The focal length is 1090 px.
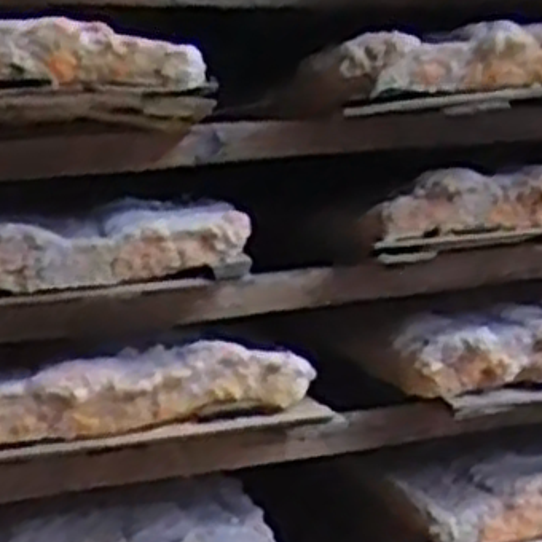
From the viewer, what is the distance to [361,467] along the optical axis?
2.142 feet

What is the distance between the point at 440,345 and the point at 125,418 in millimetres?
162

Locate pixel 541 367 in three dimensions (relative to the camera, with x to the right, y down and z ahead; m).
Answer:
(0.139, 0.050, 0.552)

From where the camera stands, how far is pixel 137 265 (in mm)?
499

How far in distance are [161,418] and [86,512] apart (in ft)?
0.353

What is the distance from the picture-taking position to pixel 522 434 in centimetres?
64.9

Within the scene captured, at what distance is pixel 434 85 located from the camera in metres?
0.529

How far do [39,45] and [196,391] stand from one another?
6.62 inches

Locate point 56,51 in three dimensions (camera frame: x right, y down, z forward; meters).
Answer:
(-0.088, -0.091, 0.461)

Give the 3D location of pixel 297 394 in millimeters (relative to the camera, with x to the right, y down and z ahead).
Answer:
(13, 59, 524)

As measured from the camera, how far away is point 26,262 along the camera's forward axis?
0.487 meters

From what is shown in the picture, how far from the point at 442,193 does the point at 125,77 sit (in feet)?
0.578

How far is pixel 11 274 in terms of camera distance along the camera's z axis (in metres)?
0.488

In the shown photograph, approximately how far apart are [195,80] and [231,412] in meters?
0.155

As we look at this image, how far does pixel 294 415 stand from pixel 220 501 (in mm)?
121

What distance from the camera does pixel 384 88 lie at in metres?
0.518

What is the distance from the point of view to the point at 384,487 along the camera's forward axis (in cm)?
63.4

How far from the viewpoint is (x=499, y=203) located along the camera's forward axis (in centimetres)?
56.1
